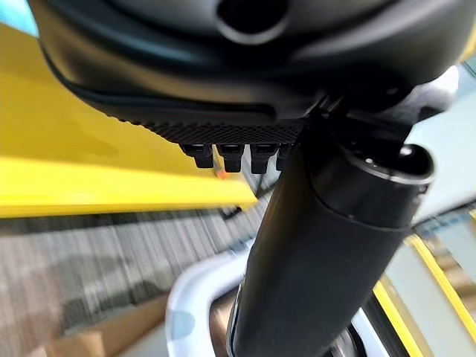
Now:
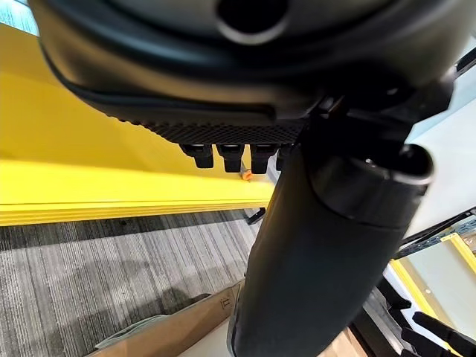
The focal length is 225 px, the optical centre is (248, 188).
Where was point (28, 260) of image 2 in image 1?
[2, 250]
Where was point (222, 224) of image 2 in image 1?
[197, 220]
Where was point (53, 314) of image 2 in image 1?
[26, 302]
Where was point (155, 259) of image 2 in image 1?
[127, 252]
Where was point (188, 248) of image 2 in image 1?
[162, 242]
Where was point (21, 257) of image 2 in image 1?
out of view
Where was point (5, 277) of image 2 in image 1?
out of view
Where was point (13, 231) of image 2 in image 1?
out of view
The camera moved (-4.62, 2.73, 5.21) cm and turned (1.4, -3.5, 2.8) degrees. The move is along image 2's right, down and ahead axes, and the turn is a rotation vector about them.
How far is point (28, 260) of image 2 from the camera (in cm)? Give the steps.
In image 1: (2, 250)
Lens distortion: small
Corrected for the turn = (2, 250) rotated by (-1.4, 3.5, -2.8) degrees = (32, 263)
Disparity in x = 32 − 28 = 4 px, too small to triangulate
Estimated depth ≈ 56.8 cm
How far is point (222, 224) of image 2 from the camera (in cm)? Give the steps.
In image 1: (197, 220)
Lens distortion: small
Corrected for the turn = (197, 220) rotated by (-1.4, 3.5, -2.8) degrees = (213, 227)
Disparity in x = 213 − 222 = -9 px, too small to triangulate
Estimated depth ≈ 106.7 cm
